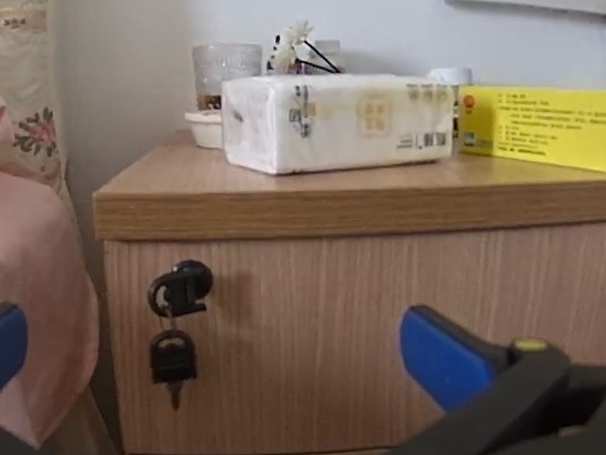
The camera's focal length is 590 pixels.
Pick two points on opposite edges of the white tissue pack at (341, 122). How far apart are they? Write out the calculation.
Actual size ≈ 15.7 cm
Opposite edges: (222, 125), (451, 121)
Size in the image = sqrt((451 - 222)^2 + (125 - 121)^2) = 229 px
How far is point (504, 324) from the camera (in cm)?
32.0
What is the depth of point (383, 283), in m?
0.32
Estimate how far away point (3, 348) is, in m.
0.12
